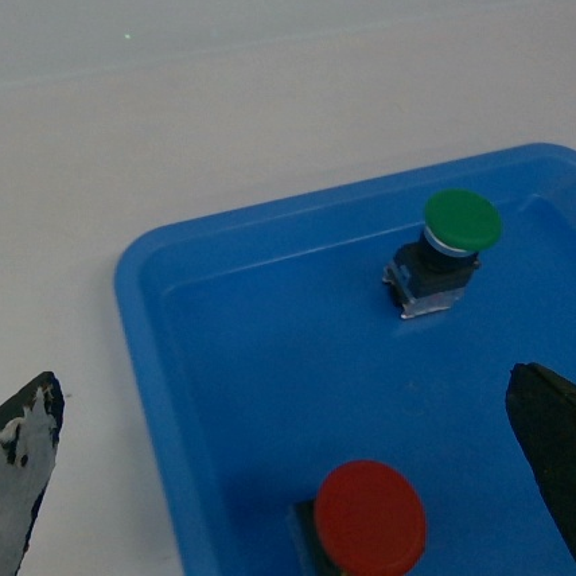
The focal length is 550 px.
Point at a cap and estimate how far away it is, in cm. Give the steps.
Position in the image: (372, 517)
Edge pixels: (314, 518), (425, 518)
Apparent span = 425 - 314 = 111 px
Real span ~ 3.9 cm
Distance from the camera = focal length * real span / apparent span = 550 * 3.9 / 111 = 19.3 cm
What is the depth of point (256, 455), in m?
0.27
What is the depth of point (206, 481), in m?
0.26
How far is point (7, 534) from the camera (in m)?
0.08
